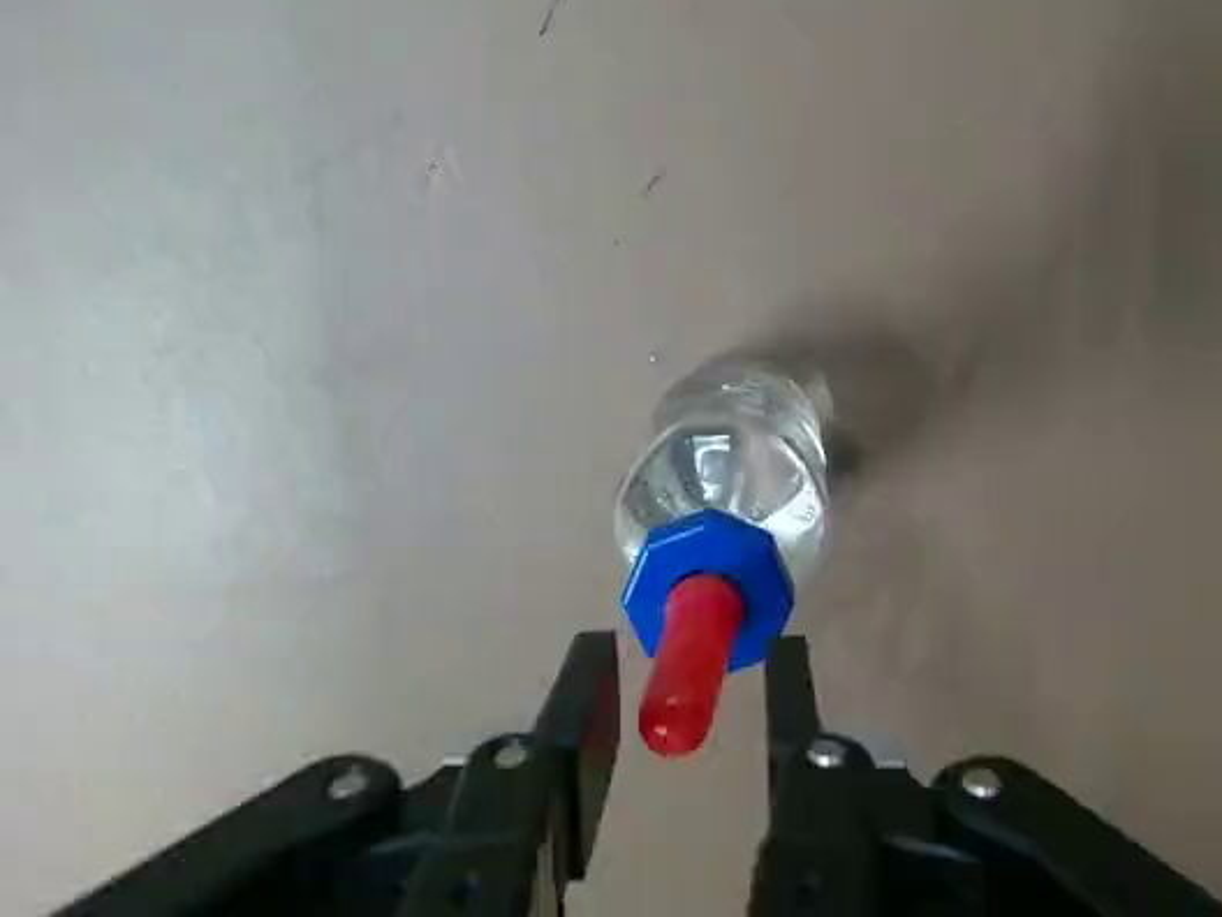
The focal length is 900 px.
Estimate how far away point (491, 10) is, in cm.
26.0
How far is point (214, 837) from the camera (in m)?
0.094
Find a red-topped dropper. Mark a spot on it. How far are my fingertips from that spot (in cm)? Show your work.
Where the fingertips would meet: pixel (694, 679), depth ≈ 15.6 cm
Red-topped dropper: pixel (707, 605), depth ≈ 18.0 cm
Forward = object depth - fingertip depth = 18.0 - 15.6 = 2.4 cm
Right of the fingertips ≈ 0.1 cm
Down from the fingertips ≈ -0.6 cm
Distance = √(forward² + right² + down²) = √(2.4² + 0.1² + (-0.6)²) = 2.5 cm
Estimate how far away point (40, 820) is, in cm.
34.0
